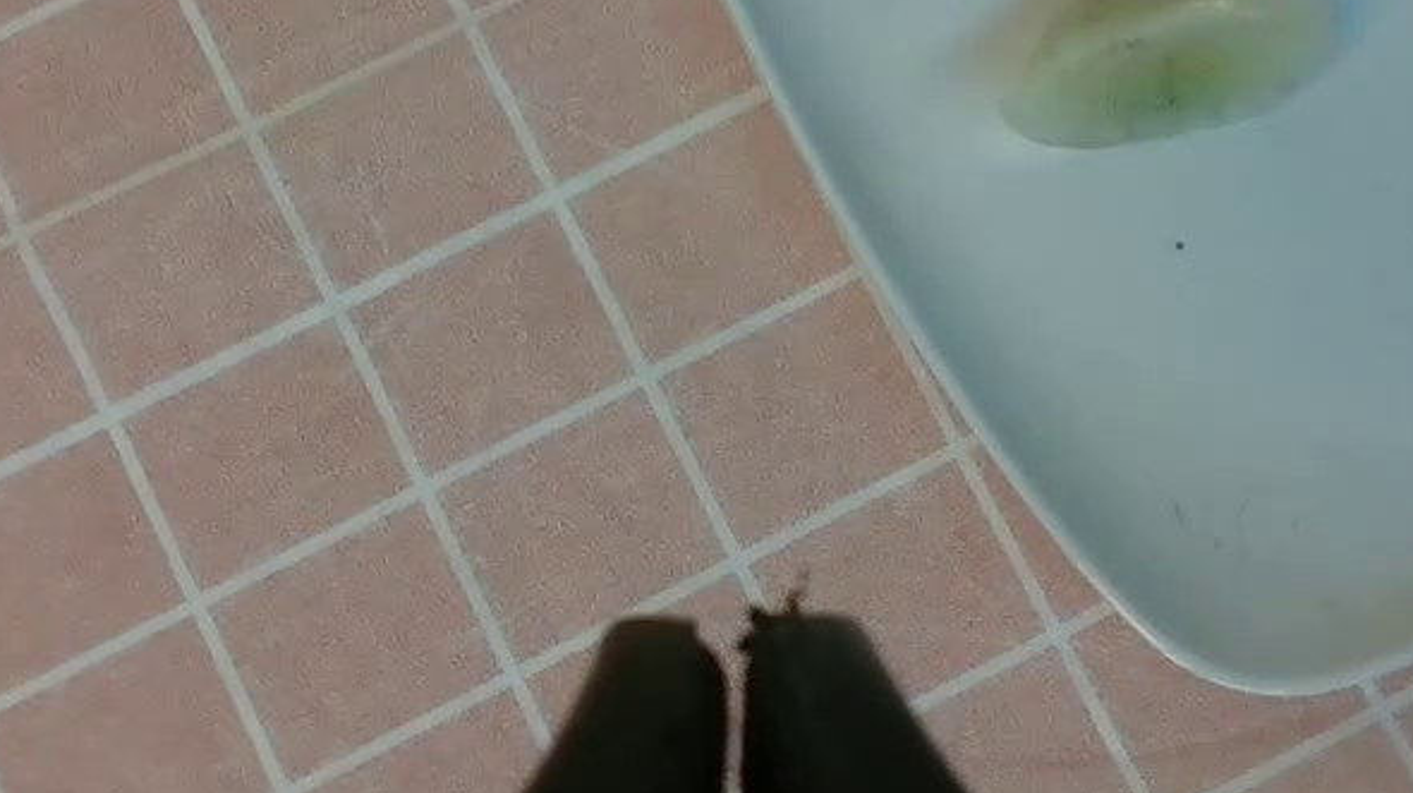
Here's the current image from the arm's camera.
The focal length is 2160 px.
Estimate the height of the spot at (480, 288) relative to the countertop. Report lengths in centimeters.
0.0
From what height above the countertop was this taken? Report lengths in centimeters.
41.5
